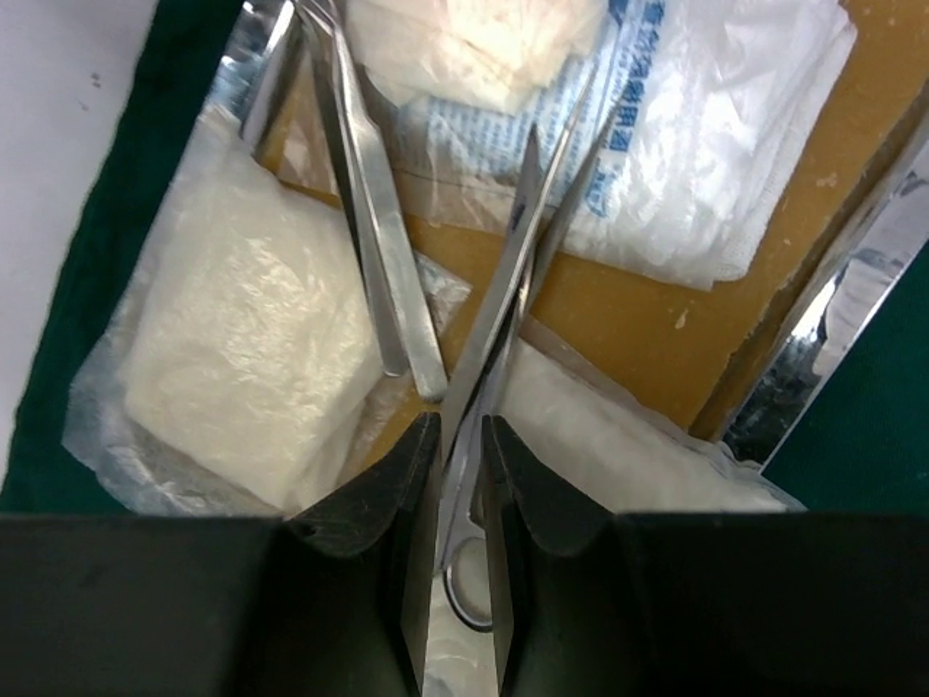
Would the tan liner at pixel x=682, y=327 remain out ahead of the end effector after it moves 4 cm forward? Reply YES or NO.

NO

Would the tray at pixel x=820, y=327 remain out ahead of the end effector after it moves 2.2 cm forward? Reply YES or NO.

NO

Can you see if the tray at pixel x=820, y=327 is left of the fingertips? Reply YES or NO.

NO

Which direction and how far sideways to align the fingertips with the tan liner at pixel x=682, y=327, in centimetres? Number only. Use signs: + is right.

6.3

